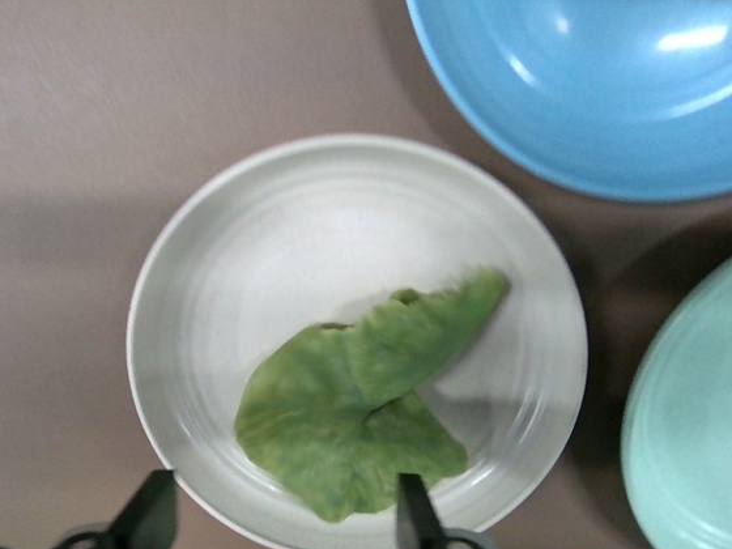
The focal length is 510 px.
The pale plate at (x=306, y=233) is located 11 cm from the end effector's fingertips.
I can touch the crinkled green lettuce at (x=332, y=418) with my fingertips by moving 2 cm to the right, 1 cm up and 8 cm forward.
